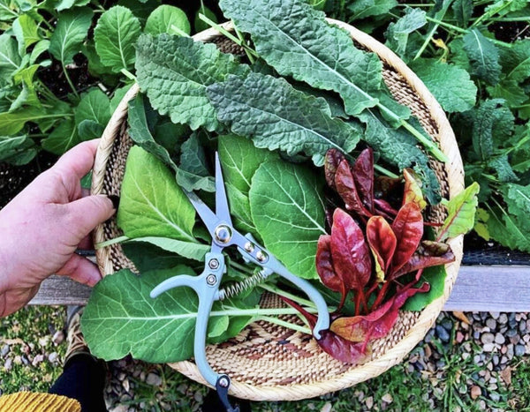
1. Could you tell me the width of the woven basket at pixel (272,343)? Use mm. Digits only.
310
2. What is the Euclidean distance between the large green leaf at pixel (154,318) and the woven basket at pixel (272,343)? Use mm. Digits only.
107
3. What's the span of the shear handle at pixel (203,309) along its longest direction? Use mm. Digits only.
102
